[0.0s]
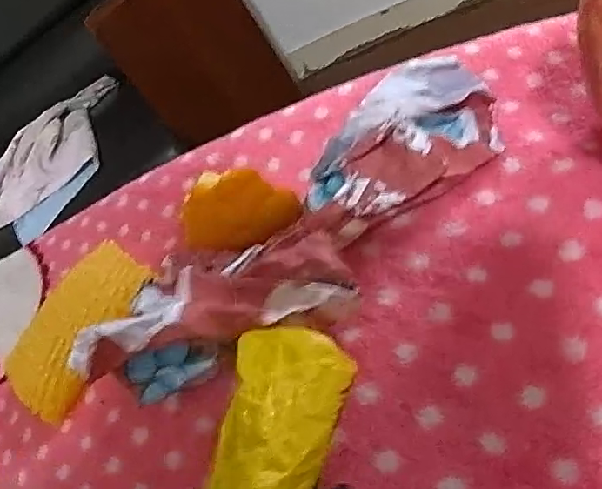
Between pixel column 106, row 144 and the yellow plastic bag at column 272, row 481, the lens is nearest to the yellow plastic bag at column 272, row 481.
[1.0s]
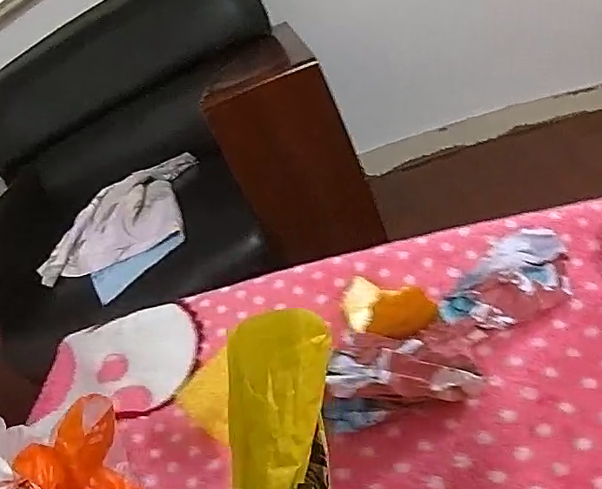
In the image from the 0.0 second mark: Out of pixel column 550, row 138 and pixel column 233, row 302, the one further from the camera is pixel column 550, row 138.
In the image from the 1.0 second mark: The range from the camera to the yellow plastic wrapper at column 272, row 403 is 11.6cm.
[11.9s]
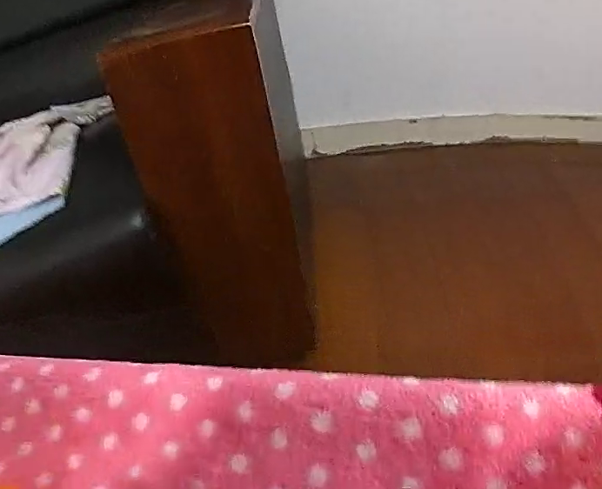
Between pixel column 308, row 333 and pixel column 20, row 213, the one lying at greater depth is pixel column 308, row 333.
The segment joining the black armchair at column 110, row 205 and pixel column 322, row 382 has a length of 57.2cm.
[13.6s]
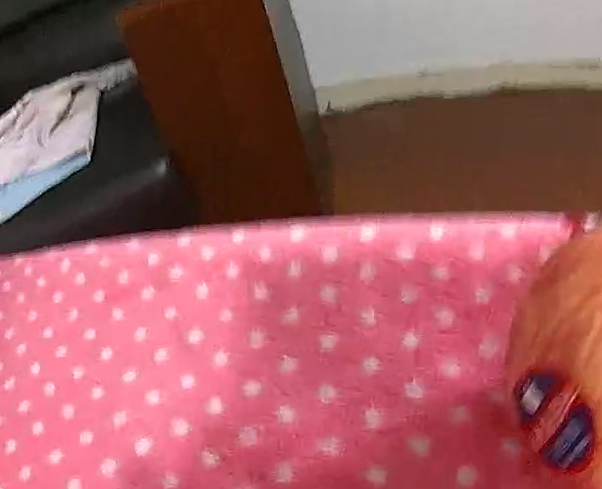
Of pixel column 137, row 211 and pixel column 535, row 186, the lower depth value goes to pixel column 137, row 211.
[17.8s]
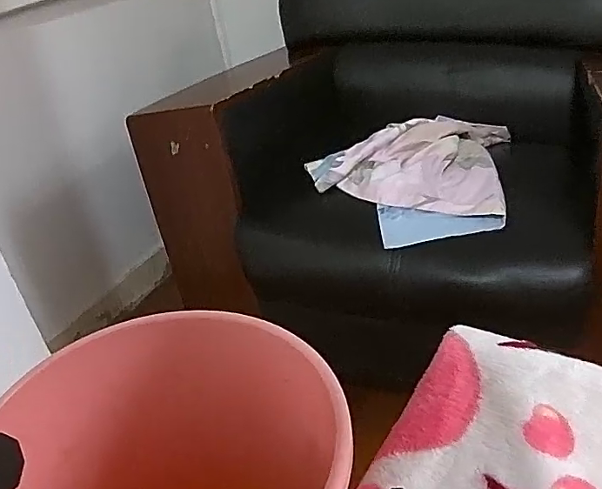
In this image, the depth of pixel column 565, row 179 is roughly 85.8cm.
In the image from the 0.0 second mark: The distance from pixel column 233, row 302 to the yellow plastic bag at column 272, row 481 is 5.4cm.
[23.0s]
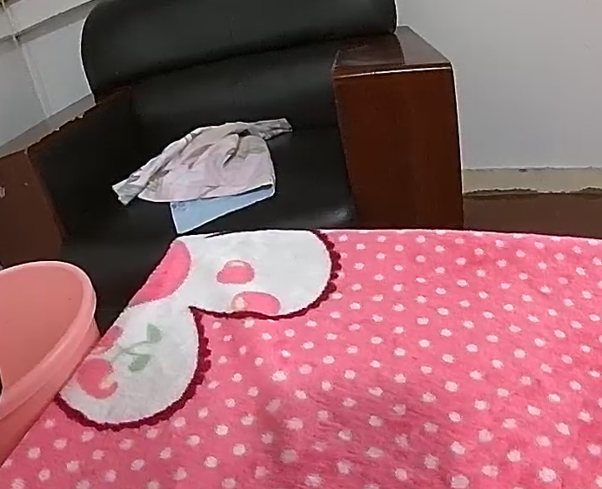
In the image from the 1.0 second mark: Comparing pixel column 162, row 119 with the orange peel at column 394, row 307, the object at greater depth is pixel column 162, row 119.
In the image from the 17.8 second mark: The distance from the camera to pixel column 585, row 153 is 75.9cm.
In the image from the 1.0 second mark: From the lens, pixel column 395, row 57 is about 145.9cm away.
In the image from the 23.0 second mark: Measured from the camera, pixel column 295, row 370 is 30.1cm away.
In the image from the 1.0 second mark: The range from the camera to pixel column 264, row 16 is 119.5cm.
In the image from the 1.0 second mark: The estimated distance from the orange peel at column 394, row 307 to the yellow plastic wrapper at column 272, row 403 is 15.1cm.
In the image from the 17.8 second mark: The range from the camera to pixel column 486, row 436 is 25.5cm.
